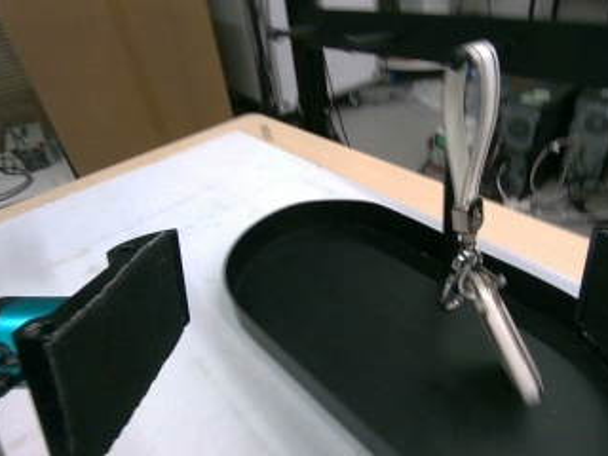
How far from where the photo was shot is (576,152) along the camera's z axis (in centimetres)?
145.5

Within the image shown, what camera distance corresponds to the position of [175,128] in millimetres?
2064

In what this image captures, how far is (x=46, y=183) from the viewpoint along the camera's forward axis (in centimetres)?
200.6

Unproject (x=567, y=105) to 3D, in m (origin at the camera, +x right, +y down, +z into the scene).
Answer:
(0.943, -0.439, 1.401)

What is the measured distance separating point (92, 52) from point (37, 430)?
1.87 metres

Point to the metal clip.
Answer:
(479, 285)

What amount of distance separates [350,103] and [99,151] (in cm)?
155.1

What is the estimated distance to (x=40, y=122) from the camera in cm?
239.6

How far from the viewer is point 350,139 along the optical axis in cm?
230.2

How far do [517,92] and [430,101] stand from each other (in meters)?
1.20

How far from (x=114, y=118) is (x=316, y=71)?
1050 millimetres

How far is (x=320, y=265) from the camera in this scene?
355mm

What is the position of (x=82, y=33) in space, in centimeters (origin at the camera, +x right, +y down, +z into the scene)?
(-88.6, -78.5, 172.6)

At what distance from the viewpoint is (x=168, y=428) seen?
0.836ft

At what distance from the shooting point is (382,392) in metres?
0.25

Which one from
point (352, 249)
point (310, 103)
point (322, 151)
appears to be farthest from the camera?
point (310, 103)

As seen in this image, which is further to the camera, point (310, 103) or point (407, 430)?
point (310, 103)

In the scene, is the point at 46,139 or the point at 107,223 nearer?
the point at 107,223
